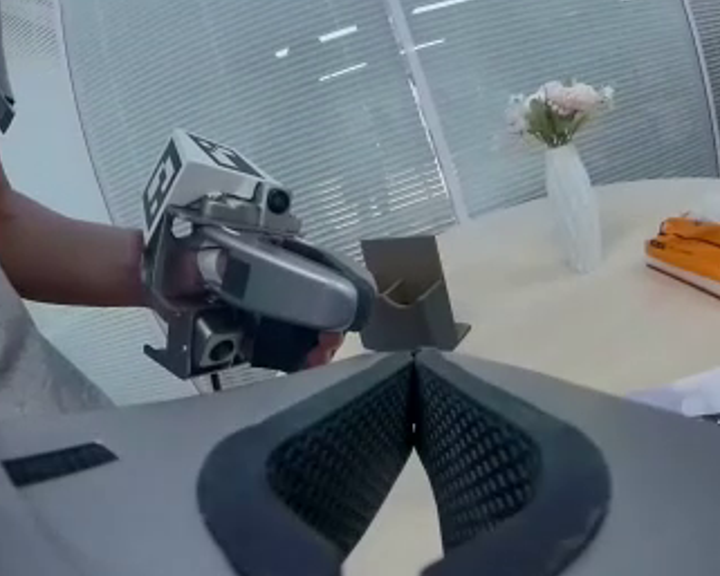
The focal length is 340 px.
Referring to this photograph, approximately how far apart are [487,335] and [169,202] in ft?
1.380

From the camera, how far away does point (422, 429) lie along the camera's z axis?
0.370 ft

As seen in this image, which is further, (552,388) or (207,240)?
(207,240)

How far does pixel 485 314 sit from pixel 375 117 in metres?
0.648

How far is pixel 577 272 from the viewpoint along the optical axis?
1.612 ft

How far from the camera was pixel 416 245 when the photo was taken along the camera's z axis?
466mm

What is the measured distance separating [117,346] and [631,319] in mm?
1537

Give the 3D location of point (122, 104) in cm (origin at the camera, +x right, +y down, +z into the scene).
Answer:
(-78.7, -52.2, 89.3)

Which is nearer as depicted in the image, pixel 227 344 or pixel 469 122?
pixel 227 344

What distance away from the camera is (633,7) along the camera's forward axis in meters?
0.638

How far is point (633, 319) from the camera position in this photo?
350 millimetres

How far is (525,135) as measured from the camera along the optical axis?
42.5cm

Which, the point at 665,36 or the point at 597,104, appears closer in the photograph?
the point at 597,104

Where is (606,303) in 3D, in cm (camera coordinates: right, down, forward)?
(32.9, 3.9, 39.9)

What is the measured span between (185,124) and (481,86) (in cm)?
89.9

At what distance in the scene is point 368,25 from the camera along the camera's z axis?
761 millimetres

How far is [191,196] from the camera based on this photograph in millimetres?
202

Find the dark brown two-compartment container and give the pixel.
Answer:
(411, 292)
